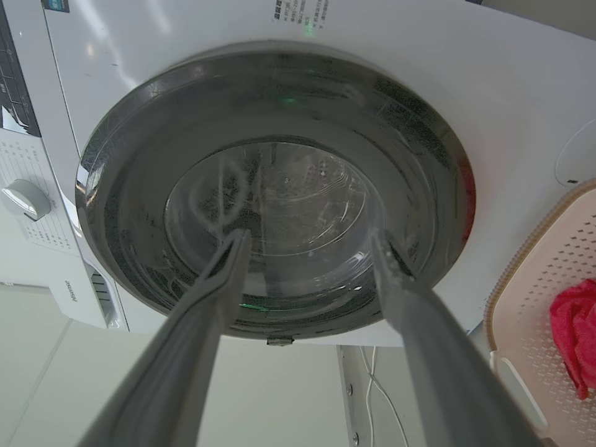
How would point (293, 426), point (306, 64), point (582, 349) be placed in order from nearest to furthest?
point (306, 64) < point (582, 349) < point (293, 426)

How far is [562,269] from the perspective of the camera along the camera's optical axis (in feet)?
1.41

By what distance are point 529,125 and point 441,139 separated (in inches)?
5.63

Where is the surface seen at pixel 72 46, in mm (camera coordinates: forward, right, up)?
(301, -226, 177)

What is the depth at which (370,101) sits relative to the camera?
27.7 cm

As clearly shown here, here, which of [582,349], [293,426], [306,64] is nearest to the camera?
[306,64]

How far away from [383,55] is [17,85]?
0.40 metres

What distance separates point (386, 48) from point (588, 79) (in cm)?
24.5

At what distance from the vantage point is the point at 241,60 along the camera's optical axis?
0.842ft

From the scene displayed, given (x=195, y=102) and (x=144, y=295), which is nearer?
(x=195, y=102)

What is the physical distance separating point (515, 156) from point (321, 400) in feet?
4.46

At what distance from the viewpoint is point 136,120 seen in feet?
0.92

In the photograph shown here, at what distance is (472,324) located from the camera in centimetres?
63.5

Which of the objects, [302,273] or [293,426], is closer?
[302,273]

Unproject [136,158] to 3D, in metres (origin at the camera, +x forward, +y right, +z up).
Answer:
(0.311, -0.164, 0.066)

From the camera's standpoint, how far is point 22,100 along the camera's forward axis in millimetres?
344

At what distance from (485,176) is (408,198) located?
0.13m

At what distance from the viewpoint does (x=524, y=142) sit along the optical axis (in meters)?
0.37

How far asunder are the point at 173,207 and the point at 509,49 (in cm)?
41.7

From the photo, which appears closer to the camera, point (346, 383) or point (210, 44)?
point (210, 44)

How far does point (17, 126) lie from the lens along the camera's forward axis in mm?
365

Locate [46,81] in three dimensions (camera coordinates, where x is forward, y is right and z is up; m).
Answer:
(0.327, -0.273, 0.154)

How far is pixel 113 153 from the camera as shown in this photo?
1.004ft
